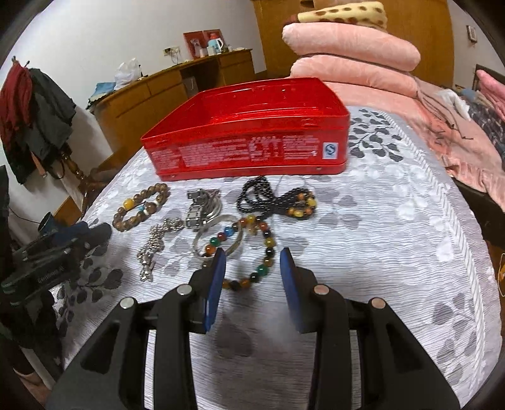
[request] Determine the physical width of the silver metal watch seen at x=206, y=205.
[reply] 31 mm
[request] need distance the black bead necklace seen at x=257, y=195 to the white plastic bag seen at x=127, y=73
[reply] 1750 mm
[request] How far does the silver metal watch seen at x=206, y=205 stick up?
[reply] 24 mm
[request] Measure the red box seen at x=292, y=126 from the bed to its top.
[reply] 67 mm
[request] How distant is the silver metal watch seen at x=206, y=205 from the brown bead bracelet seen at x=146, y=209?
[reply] 81 mm
